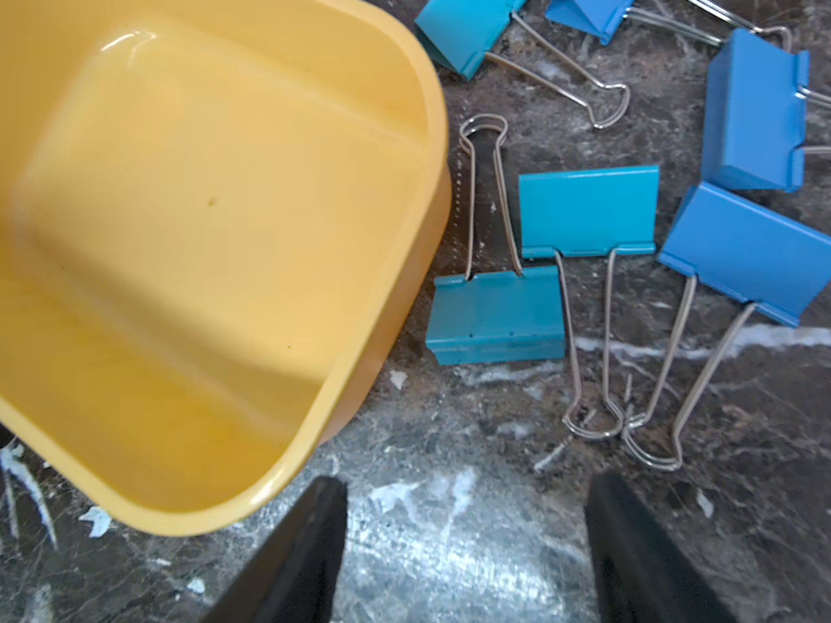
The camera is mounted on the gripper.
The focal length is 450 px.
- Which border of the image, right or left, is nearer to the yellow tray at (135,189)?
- left
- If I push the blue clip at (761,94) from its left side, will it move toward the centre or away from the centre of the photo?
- away from the centre
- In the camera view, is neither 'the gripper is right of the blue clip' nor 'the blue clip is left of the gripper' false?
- no
